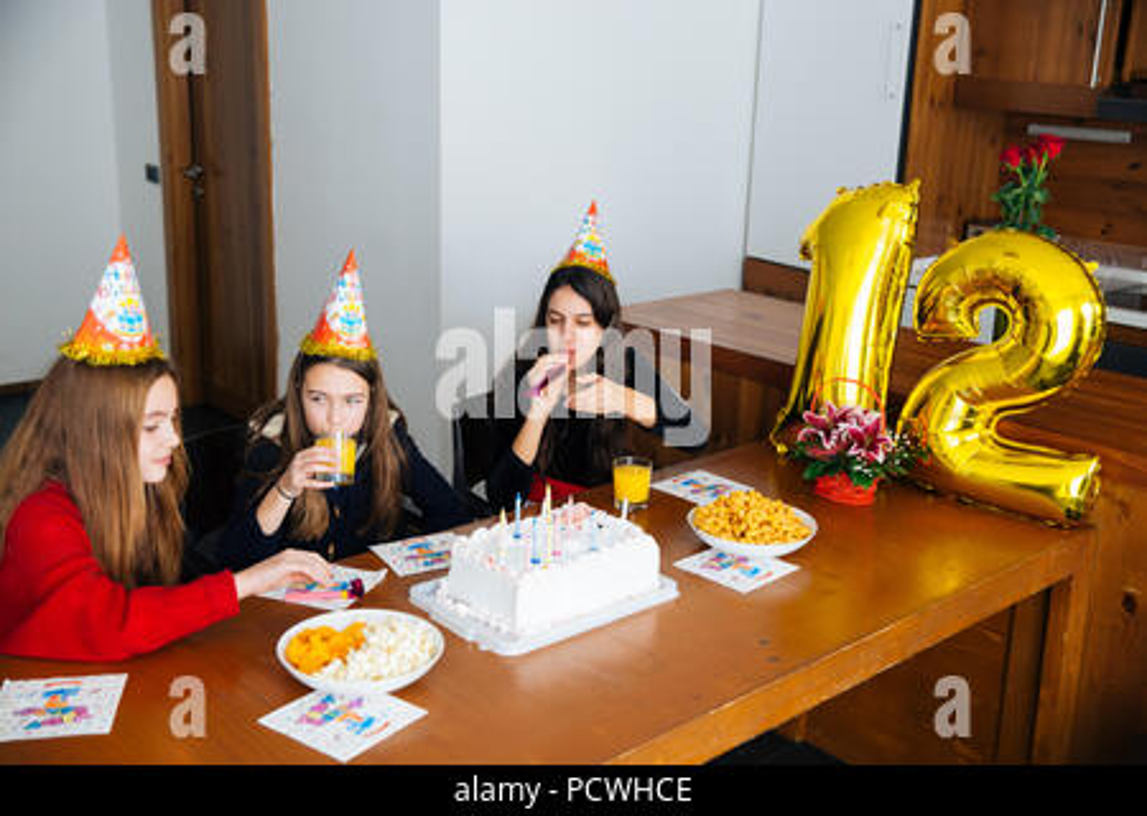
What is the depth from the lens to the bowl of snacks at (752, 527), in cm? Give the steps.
Edge pixels: (693, 507), (809, 543)
Real span parallel to the image plane ≈ 19.1 cm
Span in pixels = √((809 − 693)² + (543 − 507)²) = 121 px
Focal length ≈ 1200 px
Distance = focal length × real span / span in pixels = 1200 × 19.1 / 121 = 189.4 cm
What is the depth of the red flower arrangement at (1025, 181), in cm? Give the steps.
Edge pixels: (1042, 134), (1033, 234)
Real span parallel to the image plane ≈ 19.6 cm
Span in pixels = √((1042 − 1033)² + (234 − 134)²) = 100 px
Distance = focal length × real span / span in pixels = 1200 × 19.6 / 100 = 235.2 cm
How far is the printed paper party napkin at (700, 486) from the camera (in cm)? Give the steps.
Edge pixels: (651, 485), (750, 489)
Real span parallel to the image plane ≈ 18.1 cm
Span in pixels = √((750 − 651)² + (489 − 485)²) = 99 px
Distance = focal length × real span / span in pixels = 1200 × 18.1 / 99 = 219.4 cm
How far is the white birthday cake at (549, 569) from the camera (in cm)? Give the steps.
Edge pixels: (440, 596), (655, 539)
Real span parallel to the image plane ≈ 30.7 cm
Span in pixels = √((655 − 440)² + (596 − 539)²) = 222 px
Distance = focal length × real span / span in pixels = 1200 × 30.7 / 222 = 165.9 cm
